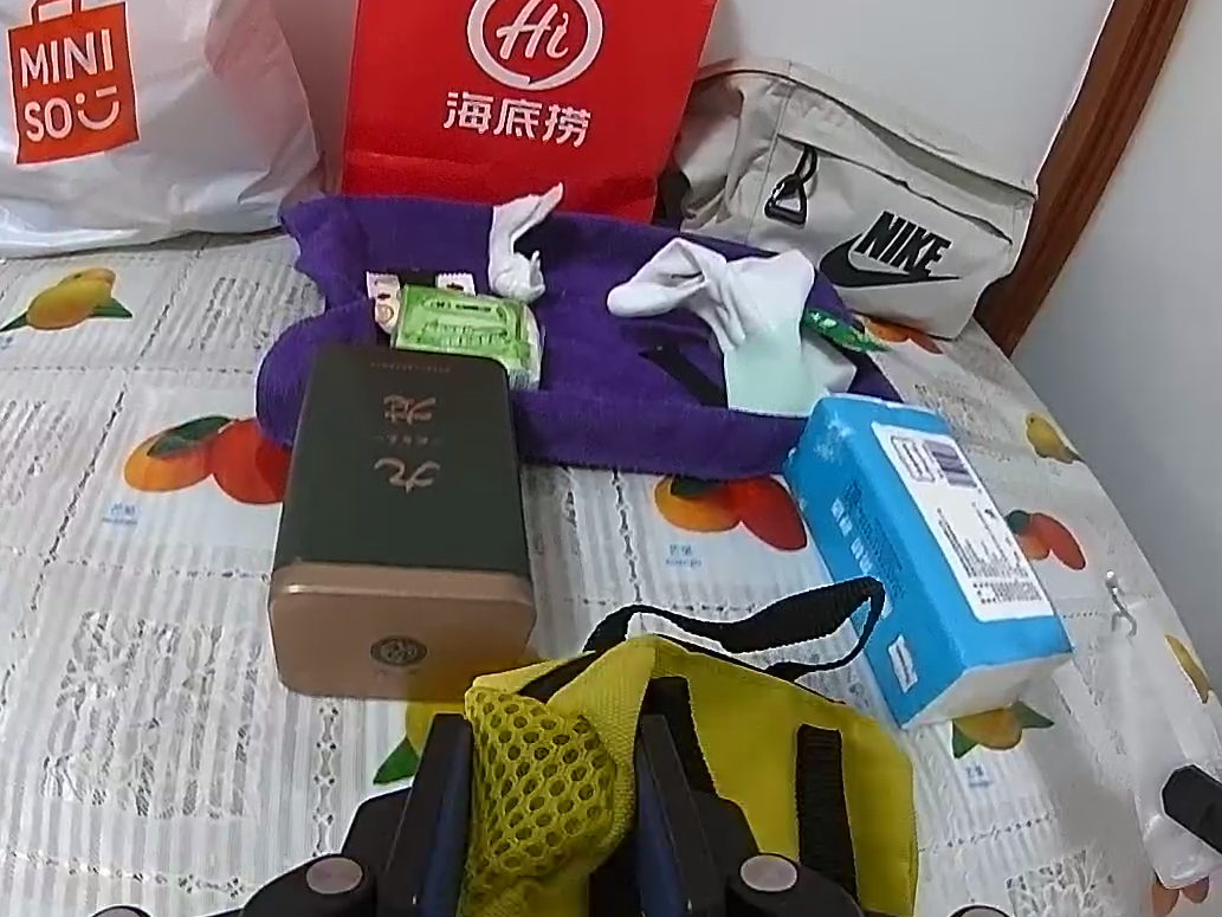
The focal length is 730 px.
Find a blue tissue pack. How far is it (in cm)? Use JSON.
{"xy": [926, 548], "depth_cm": 27.8}
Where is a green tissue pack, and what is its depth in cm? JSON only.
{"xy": [465, 329], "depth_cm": 33.7}
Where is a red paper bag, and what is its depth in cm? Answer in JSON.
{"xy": [536, 27], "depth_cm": 37.0}
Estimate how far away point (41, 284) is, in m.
0.349
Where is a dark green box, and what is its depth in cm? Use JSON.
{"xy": [400, 501], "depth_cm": 22.3}
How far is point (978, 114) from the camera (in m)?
0.546
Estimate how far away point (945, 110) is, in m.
0.544
